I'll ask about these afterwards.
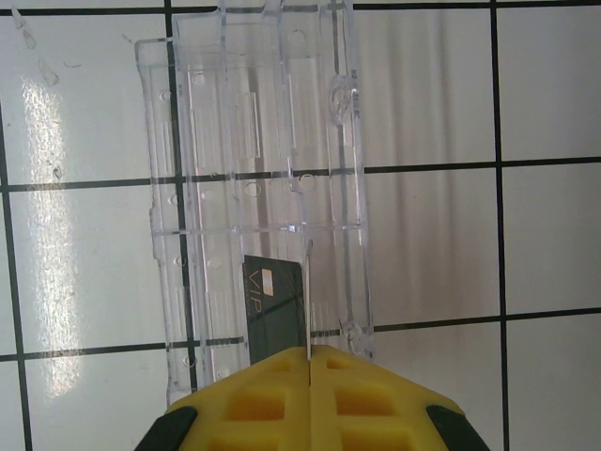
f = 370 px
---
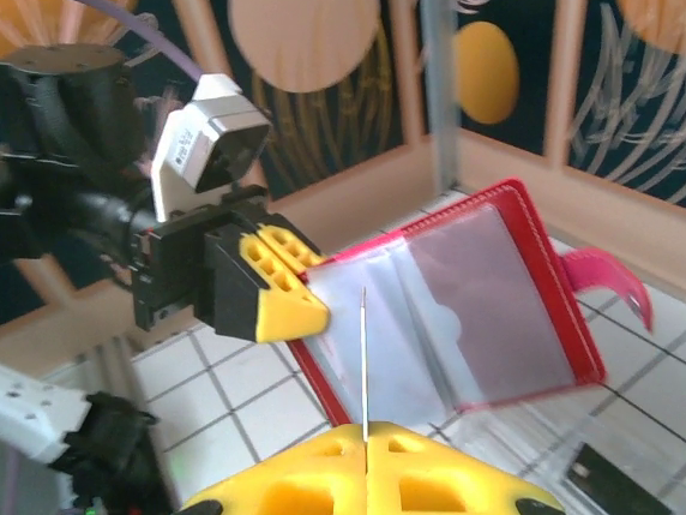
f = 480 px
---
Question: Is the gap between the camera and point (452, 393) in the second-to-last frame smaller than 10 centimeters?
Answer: Nope

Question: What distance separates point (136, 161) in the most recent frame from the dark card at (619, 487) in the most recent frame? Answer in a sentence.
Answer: The actual distance between point (136, 161) in the most recent frame and the dark card at (619, 487) in the most recent frame is close to 47.1 centimeters.

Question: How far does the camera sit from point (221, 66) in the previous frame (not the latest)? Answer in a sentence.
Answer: Point (221, 66) in the previous frame (not the latest) has a depth from the camera of 22.0 centimeters.

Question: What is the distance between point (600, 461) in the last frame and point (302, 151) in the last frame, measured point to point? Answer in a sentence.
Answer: Point (600, 461) in the last frame and point (302, 151) in the last frame sit about 65.4 centimeters from each other.

